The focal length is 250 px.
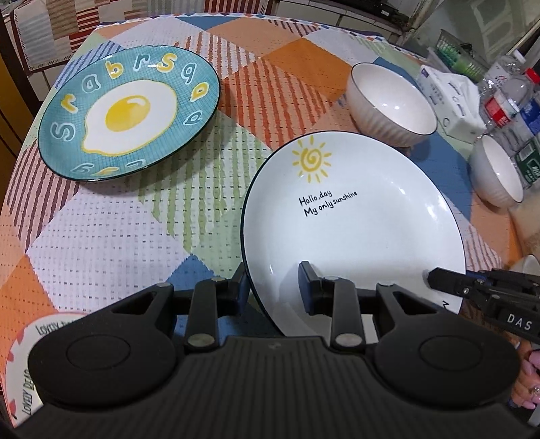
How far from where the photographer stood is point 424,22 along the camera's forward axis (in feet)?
2.40

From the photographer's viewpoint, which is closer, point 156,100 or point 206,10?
point 156,100

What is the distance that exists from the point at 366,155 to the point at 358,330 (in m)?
0.18

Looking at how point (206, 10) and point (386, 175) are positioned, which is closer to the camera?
point (386, 175)

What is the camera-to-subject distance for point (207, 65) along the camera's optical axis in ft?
0.75

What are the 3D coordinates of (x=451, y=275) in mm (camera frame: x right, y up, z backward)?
(141, -53, -158)

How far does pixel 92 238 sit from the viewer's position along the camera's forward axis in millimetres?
164

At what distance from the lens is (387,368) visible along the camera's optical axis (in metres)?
0.04

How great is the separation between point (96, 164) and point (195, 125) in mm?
98

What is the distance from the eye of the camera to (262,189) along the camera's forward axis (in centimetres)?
17.5

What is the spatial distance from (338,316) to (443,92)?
1.370ft

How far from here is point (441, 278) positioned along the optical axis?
16.4 cm

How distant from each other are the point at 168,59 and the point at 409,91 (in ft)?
0.98

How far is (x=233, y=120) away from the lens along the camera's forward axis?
0.24 m

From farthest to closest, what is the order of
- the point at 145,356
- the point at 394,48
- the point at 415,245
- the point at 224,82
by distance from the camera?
the point at 394,48, the point at 224,82, the point at 415,245, the point at 145,356

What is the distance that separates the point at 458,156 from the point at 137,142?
1.426ft

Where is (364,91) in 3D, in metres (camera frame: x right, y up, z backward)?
(0.112, 0.143, -0.271)

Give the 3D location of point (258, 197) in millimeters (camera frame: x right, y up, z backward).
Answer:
(-10, 8, -172)

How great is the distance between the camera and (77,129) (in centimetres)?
19.3

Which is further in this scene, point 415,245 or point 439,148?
point 439,148

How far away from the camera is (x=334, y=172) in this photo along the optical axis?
0.677ft

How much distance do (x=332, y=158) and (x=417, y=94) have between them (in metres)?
0.17

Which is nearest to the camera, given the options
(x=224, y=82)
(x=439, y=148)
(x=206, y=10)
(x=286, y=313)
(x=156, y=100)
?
(x=286, y=313)
